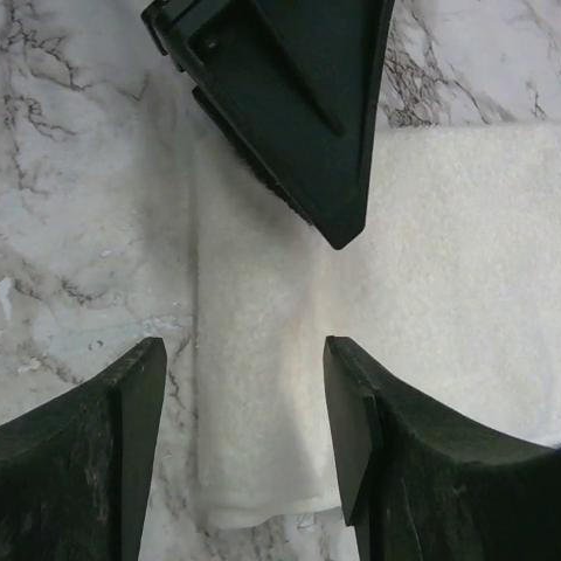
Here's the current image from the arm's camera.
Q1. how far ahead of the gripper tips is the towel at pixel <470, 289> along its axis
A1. 74 millimeters

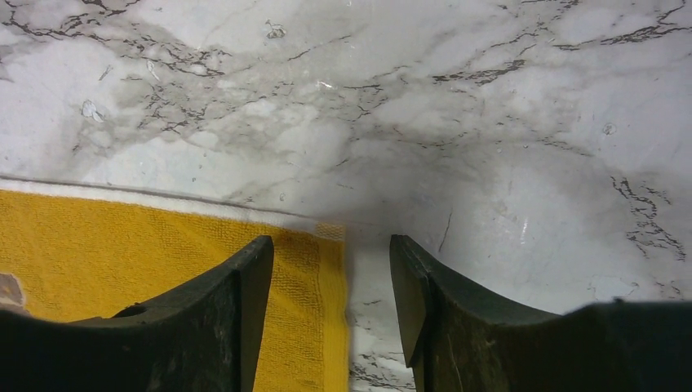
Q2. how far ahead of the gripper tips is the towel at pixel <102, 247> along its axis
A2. 20 millimeters

